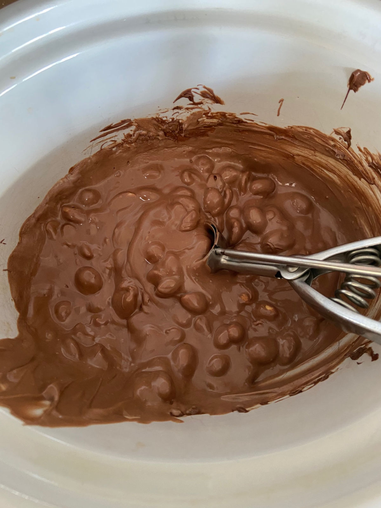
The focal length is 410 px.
Prompt: depth from camera for the melted chocolate @ (357, 82)
In centimeters, please.
Response: 22.9 cm

Prompt: How long do you think the melted chocolate @ (357, 82) is in centimeters?
Response: 2.5 cm

Prompt: Checking: how far is the chocolate splatter @ (201, 93) from my camera right now in centimeters?
Response: 25.6 cm

